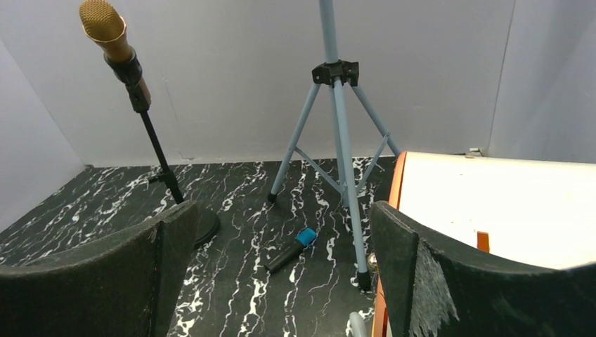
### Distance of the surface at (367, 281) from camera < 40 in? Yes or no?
yes

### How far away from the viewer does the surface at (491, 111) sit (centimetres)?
67.0 cm, roughly.

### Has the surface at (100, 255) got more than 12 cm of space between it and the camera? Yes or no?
no

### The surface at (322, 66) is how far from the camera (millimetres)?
It's 451 mm away.

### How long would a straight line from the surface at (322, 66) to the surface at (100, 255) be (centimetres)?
Looks like 42.1 cm.

